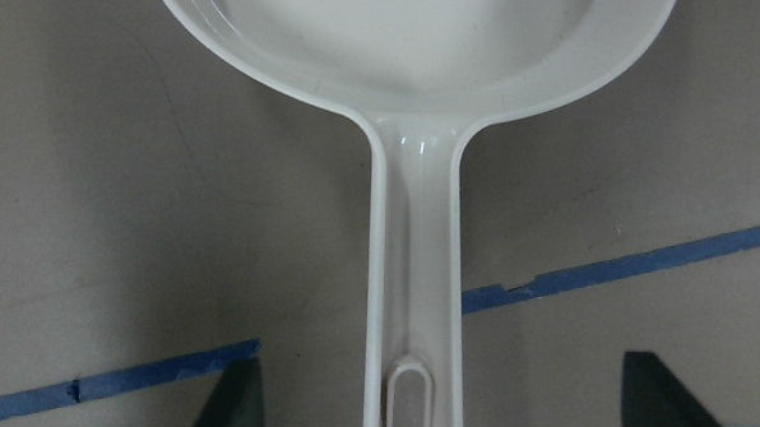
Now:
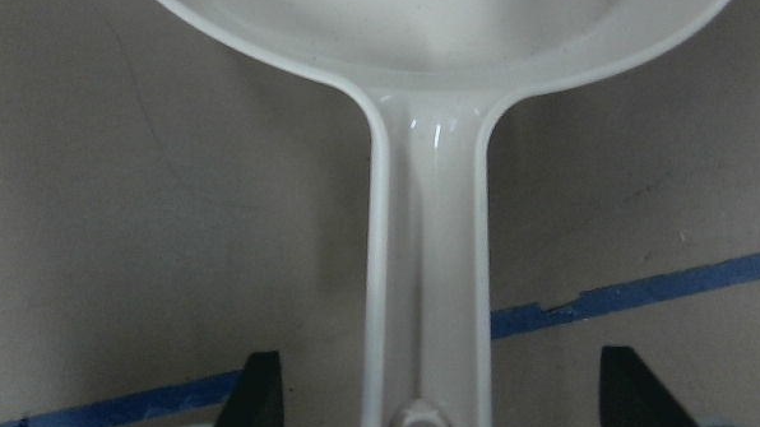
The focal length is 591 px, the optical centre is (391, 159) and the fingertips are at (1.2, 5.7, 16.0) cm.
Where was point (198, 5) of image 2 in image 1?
[224, 38]
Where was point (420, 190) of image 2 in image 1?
[408, 196]
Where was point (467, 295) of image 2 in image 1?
[443, 277]
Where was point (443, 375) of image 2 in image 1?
[424, 336]
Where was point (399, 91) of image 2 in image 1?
[392, 114]
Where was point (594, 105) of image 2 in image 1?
[549, 119]
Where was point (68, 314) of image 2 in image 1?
[112, 293]
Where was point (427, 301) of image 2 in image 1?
[413, 282]
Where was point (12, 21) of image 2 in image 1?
[64, 47]
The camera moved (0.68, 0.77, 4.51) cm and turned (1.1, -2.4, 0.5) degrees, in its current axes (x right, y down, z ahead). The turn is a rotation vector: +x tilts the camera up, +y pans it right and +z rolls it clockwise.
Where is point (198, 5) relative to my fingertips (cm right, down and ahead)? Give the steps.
In image 1: (224, 38)
Lens distortion: small
Corrected for the turn = (224, 38) rotated by (-1.1, 2.4, -0.5) degrees = (250, 52)
Shift in x = 250 - 198 = 52 px
Pixels from centre = 250 - 391 = -141 px
Depth = (focal length × move right - pixels from centre × move ahead) / shift = (591 × 0.68 - (-141) × 4.51) / 52 = (401.88 - (-635.91)) / 52 = 1037.79 / 52 = 20.0 cm
Right of the camera = (x - centre x) × depth / focal length = (198 - 391) × 20.0 / 591 = -6.5 cm
Down from the camera = (y - centre y) × depth / focal length = (5 - 159) × 20.0 / 591 = -5.2 cm
From the fingertips = (right, down, depth) - fingertips = (-6.5, -5.2, 20.0) - (1.2, 5.7, 16.0) = (-7.7, -10.9, 4.0) cm
Between the fingers? no
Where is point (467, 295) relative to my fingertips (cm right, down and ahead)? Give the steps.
In image 1: (443, 277)
Lens distortion: small
Corrected for the turn = (443, 277) rotated by (-1.1, 2.4, -0.5) degrees = (469, 289)
Shift in y = 289 - 295 = -6 px, too small to triangulate
Depth by eye ≈ 14.8 cm
Right of the camera = (x - centre x) × depth / focal length = (467 - 391) × 14.8 / 591 = 1.9 cm
Down from the camera = (y - centre y) × depth / focal length = (295 - 159) × 14.8 / 591 = 3.4 cm
From the fingertips = (right, down, depth) - fingertips = (1.9, 3.4, 14.8) - (1.2, 5.7, 16.0) = (0.7, -2.3, -1.2) cm
Between the fingers? no
